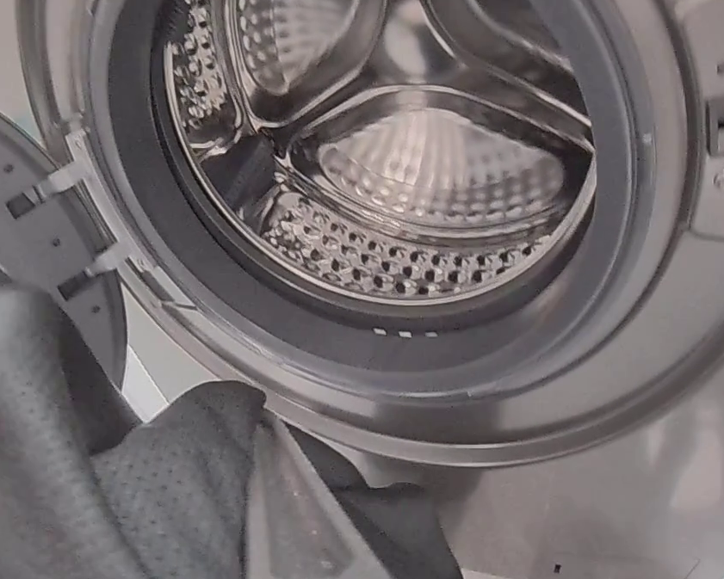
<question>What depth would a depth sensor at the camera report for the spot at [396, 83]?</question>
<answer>About 18.1 inches.</answer>
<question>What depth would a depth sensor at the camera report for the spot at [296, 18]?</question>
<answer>About 17.6 inches.</answer>
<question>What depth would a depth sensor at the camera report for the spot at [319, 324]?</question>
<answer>About 14.3 inches.</answer>
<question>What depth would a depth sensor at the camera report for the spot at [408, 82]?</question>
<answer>About 17.9 inches.</answer>
